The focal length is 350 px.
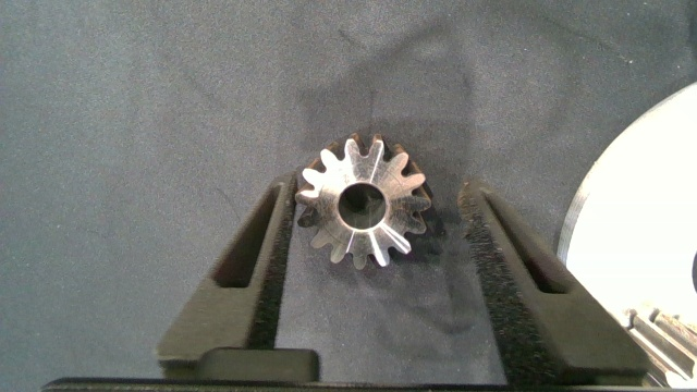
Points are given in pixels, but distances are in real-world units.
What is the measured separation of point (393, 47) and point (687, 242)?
0.405ft

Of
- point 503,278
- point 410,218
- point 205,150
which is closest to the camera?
point 503,278

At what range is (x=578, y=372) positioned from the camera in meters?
0.063

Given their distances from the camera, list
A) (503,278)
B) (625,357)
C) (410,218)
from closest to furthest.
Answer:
(625,357) < (503,278) < (410,218)

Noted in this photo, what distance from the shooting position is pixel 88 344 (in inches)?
6.24

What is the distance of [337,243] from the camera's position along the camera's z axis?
0.374ft

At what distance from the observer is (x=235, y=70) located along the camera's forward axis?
0.413ft

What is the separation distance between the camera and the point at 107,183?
0.457ft

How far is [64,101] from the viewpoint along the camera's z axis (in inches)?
5.22

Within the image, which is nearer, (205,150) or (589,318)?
(589,318)

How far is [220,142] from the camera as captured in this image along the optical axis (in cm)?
13.2

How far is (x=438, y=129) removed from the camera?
0.413ft

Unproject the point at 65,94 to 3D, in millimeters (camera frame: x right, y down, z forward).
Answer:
(-107, -38, 132)

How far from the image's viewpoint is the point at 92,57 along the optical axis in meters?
0.128

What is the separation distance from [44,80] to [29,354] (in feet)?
0.410

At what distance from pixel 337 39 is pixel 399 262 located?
85mm

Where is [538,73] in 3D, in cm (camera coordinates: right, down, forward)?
(6.5, -4.2, 11.9)

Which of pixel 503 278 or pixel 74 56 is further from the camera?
pixel 74 56

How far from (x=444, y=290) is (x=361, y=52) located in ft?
0.313

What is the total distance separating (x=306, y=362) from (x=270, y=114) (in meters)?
0.091

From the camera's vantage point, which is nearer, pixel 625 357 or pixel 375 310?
pixel 625 357

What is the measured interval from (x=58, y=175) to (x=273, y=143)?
0.294 ft

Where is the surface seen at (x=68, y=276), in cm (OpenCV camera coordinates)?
(-12.1, 3.5, 15.1)
